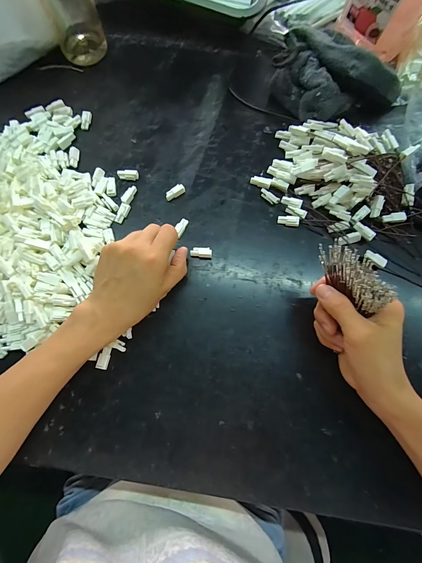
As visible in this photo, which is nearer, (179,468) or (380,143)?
(179,468)

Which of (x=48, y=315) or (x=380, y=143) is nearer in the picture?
(x=48, y=315)

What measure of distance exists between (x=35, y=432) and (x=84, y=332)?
0.12 m

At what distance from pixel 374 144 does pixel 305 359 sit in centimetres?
26.6

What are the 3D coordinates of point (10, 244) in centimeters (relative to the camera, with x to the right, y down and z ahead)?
(-22.6, -4.1, 31.7)

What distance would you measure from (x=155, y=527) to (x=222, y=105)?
1.674ft

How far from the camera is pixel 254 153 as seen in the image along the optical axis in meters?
0.38

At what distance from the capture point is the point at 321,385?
0.972ft

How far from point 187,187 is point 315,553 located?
61.8cm

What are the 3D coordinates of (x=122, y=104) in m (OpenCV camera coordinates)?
(-0.127, -0.253, 0.403)

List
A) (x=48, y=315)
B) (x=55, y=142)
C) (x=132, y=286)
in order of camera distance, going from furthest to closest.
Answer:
(x=55, y=142) > (x=48, y=315) > (x=132, y=286)

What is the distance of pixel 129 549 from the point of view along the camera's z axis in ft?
0.88

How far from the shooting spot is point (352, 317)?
23.9 cm

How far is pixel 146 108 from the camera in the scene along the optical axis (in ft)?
1.31

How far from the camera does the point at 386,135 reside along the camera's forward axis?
338 millimetres

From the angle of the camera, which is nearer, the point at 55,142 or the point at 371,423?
the point at 371,423

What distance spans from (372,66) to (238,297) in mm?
321

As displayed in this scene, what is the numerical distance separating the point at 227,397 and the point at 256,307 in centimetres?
10.1

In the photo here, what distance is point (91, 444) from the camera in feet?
0.93

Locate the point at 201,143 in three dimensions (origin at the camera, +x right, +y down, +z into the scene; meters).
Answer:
(-0.012, -0.187, 0.382)

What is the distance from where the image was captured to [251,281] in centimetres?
32.7

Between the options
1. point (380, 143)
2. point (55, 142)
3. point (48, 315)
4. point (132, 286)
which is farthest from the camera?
point (55, 142)

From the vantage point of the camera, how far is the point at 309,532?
1.576 ft
